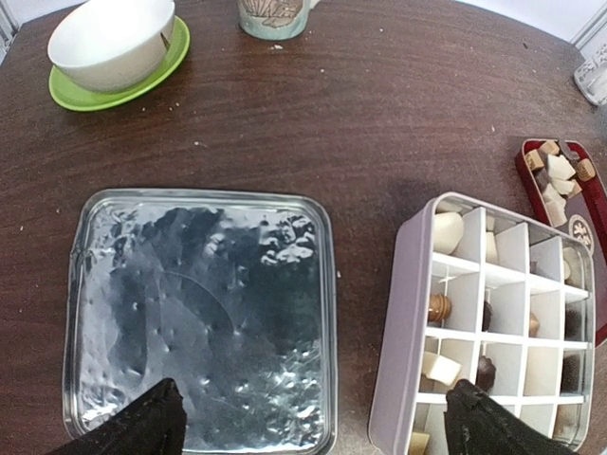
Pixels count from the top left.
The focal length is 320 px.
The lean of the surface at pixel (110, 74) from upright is 12 deg.
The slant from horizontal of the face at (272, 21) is 86 deg.
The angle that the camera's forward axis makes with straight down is 21 deg.
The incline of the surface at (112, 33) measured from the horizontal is 58 deg.
